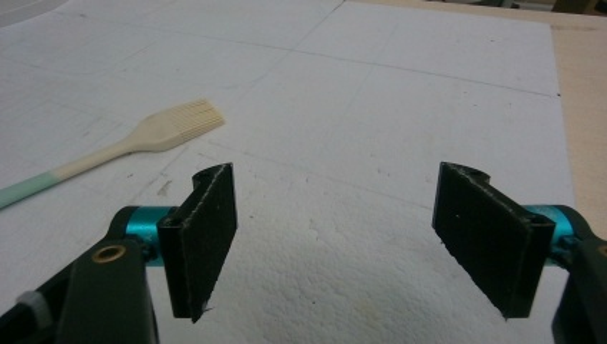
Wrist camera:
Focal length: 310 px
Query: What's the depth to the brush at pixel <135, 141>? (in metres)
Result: 0.187 metres
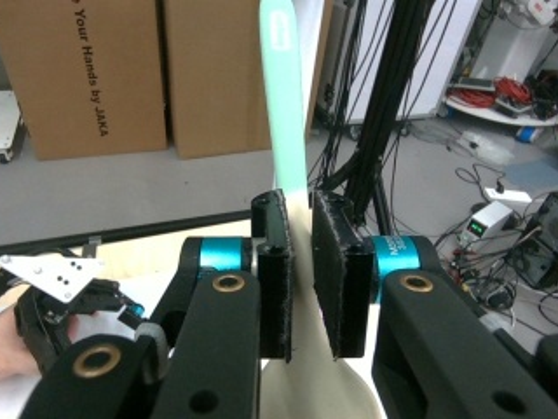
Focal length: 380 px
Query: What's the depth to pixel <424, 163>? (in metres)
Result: 2.134 metres
